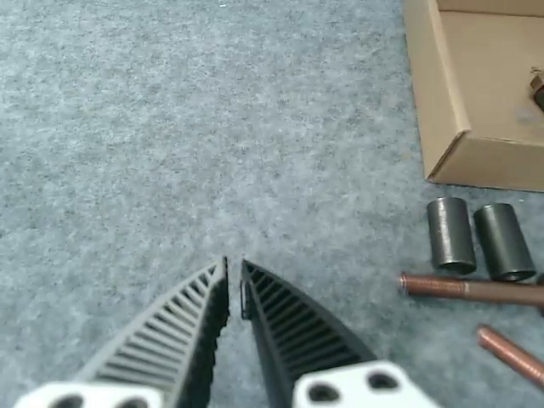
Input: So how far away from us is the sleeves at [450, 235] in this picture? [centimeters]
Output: That's 17.2 centimeters.
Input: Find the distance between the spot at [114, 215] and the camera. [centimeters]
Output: Roughly 19.2 centimeters from the viewpoint.
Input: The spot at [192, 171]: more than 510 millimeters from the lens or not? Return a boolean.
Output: false
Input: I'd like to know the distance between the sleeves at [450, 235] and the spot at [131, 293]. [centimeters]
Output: Around 14.6 centimeters, point to point.
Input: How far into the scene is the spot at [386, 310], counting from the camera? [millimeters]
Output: About 172 millimeters.
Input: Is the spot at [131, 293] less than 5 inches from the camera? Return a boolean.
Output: false
